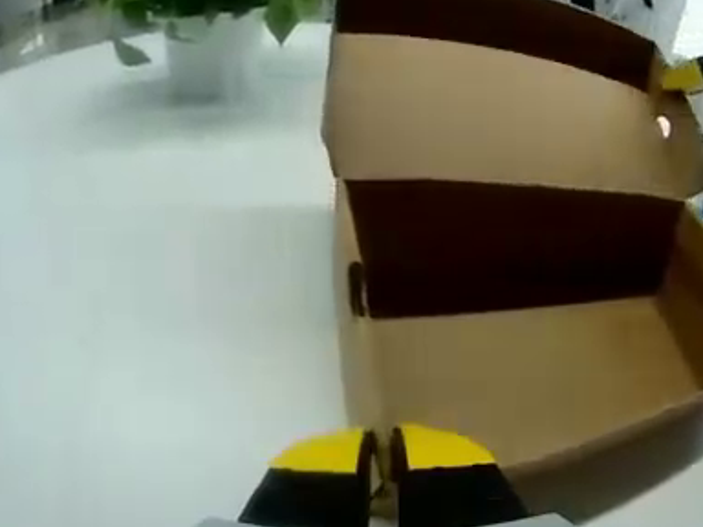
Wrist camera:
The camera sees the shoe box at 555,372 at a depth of 21.5 centimeters.
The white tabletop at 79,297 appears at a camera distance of 24.1 centimeters.
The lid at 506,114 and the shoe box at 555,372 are 17.6 centimeters apart.
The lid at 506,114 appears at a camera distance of 23.5 centimeters.
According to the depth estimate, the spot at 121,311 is 23.8 centimeters from the camera.
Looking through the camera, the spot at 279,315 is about 24.8 centimeters away.
